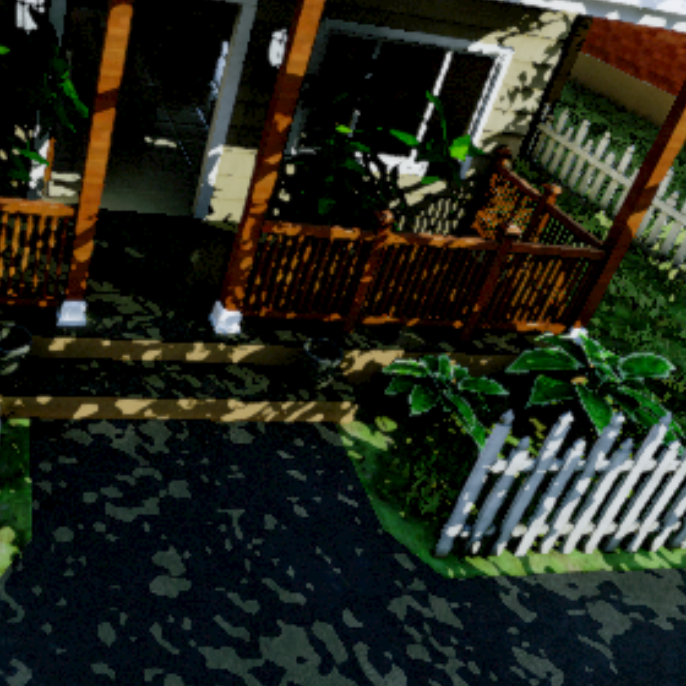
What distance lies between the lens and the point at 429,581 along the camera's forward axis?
5.47 m

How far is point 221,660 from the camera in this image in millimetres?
4487

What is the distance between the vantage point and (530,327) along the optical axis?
23.9 ft

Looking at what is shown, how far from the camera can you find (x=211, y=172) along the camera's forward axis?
720 centimetres

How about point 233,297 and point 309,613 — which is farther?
point 233,297

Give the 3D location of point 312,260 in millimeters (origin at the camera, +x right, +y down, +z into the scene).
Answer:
(-265, -650, 6053)

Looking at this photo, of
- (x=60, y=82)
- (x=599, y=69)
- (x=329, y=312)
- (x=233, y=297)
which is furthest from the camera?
(x=599, y=69)

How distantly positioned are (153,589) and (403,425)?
2.56m

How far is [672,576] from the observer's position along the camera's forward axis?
6293mm

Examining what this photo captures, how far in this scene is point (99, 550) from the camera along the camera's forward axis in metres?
4.71

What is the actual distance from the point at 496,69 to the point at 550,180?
4966mm

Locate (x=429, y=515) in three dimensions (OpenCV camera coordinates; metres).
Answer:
(0.52, 1.13, 5.93)

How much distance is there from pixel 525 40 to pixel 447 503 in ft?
14.4

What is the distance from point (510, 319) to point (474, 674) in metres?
3.10

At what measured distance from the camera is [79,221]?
5051mm

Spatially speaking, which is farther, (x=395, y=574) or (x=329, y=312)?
(x=329, y=312)

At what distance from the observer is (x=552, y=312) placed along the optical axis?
731cm

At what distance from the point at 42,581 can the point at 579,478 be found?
3.39m

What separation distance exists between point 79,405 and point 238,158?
3.02 meters

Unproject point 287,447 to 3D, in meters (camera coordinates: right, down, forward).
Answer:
(-0.45, 0.72, 5.92)

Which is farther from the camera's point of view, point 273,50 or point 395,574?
point 273,50

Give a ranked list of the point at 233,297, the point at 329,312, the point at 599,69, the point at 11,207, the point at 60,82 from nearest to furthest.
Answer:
the point at 11,207 < the point at 60,82 < the point at 233,297 < the point at 329,312 < the point at 599,69

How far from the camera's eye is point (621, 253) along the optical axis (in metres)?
7.07
